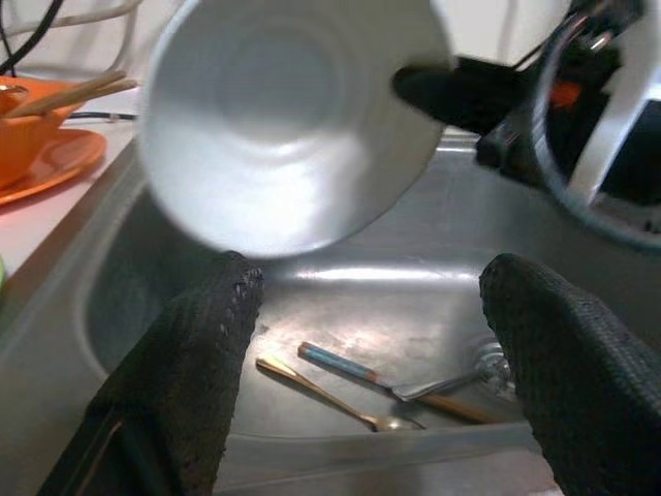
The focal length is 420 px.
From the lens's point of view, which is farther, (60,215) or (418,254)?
(418,254)

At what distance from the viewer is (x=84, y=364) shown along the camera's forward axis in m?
0.17

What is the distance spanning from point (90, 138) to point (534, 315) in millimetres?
401

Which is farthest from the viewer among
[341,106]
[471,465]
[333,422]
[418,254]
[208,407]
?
[418,254]

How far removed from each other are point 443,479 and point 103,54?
0.54 m

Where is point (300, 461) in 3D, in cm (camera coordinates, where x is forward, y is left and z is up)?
(13.6, 1.1, -6.9)

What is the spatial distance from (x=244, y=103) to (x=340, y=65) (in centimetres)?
6.0

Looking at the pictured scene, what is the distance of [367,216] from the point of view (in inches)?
10.70

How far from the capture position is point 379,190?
26.9 centimetres

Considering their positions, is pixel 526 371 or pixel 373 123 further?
pixel 373 123

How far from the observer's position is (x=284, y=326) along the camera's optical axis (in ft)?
1.54

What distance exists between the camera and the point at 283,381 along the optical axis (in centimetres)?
41.4

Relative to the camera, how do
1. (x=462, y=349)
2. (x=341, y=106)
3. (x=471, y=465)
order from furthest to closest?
(x=462, y=349), (x=341, y=106), (x=471, y=465)

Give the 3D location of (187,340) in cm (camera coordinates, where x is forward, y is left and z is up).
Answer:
(6.5, 2.3, -1.4)

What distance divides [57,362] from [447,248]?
469mm

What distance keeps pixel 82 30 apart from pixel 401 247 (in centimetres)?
44.3

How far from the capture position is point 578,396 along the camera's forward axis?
0.214 feet

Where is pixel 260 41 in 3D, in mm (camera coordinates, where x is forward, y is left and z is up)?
(222, 39, 111)

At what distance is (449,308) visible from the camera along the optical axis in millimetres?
514

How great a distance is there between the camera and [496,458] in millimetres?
144

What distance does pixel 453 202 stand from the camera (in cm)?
52.3

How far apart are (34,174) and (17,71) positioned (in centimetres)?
23.7

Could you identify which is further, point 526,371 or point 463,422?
point 463,422
